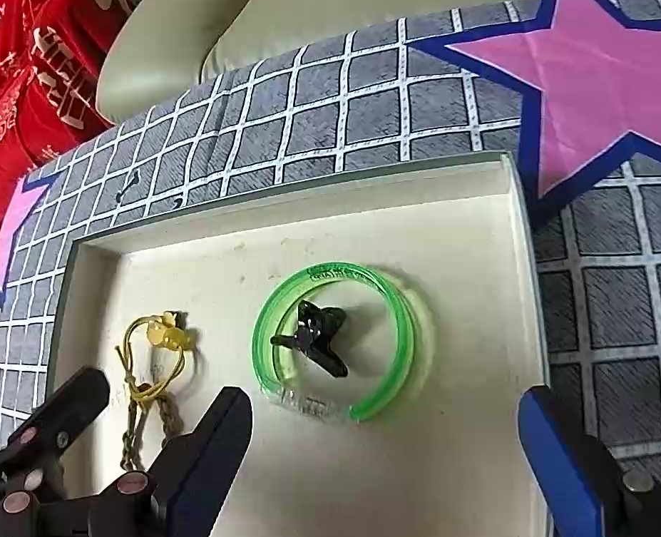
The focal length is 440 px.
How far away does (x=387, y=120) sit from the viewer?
249mm

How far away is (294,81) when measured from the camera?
0.964 ft

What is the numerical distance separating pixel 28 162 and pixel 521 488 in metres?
1.267

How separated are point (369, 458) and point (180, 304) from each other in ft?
0.478

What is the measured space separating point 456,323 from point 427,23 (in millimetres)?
214

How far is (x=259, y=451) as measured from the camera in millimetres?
204

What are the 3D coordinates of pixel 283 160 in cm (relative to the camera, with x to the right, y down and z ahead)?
(-3.0, -6.7, 26.9)

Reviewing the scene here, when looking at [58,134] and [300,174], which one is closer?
[300,174]

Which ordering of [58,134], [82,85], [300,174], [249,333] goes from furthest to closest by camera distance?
[58,134] → [82,85] → [300,174] → [249,333]

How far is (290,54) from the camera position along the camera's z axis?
0.312 meters

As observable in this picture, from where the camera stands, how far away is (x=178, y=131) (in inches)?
13.04

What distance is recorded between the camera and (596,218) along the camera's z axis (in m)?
0.180

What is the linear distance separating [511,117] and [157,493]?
234 mm

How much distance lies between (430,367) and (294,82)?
218 millimetres

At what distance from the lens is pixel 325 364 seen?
0.194 meters

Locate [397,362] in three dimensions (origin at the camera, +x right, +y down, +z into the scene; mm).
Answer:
(28, 40, 183)

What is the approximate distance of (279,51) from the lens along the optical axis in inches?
18.75

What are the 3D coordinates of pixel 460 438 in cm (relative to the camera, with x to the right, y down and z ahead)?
(5.4, 7.2, 17.1)

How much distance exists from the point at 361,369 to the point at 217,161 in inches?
7.06

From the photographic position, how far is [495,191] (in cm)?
20.0

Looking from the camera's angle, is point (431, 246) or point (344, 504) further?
point (431, 246)

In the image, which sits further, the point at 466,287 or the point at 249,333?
the point at 249,333

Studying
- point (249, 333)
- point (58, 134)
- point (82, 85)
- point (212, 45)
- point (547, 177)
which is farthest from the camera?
point (58, 134)
